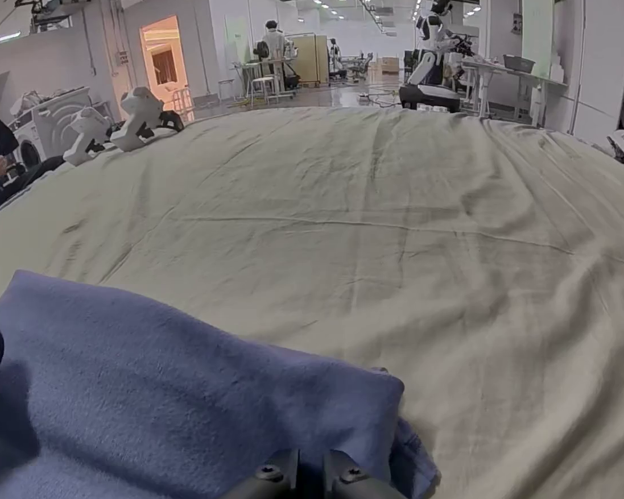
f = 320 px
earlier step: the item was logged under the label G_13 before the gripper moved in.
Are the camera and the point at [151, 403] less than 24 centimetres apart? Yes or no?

yes

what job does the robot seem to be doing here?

handling or folding a piece of fabric

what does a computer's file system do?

organizes and keeps track of stored files

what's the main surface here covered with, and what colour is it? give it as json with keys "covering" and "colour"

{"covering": "wrinkled cloth", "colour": "beige"}

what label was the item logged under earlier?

it was logged under the label G_13.

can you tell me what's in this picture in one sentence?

a bluish-purple piece of fabric lies on a big beige cloth-covered surface in front of a gripper, with a bright lab-like room with robots and tables in the background.

